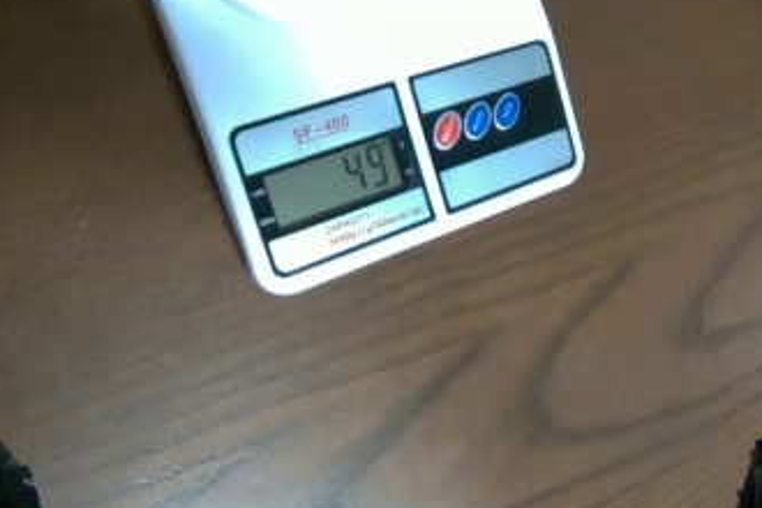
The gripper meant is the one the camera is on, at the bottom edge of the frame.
1. What lateral offset do the fingertips have to make up to be aligned with the white scale at x=183, y=8 in millimeters? Format: JSON Positive means right.
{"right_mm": -73}
2. As viewed from the wrist camera, by how much is the white scale at x=183, y=8 above or below the gripper's line in millimeters? Format: JSON Use signs: + is down.
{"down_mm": -28}
3. How far in the gripper's pointing direction does the white scale at x=183, y=8 lie beyond the fingertips in millimeters? Format: JSON
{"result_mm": 197}
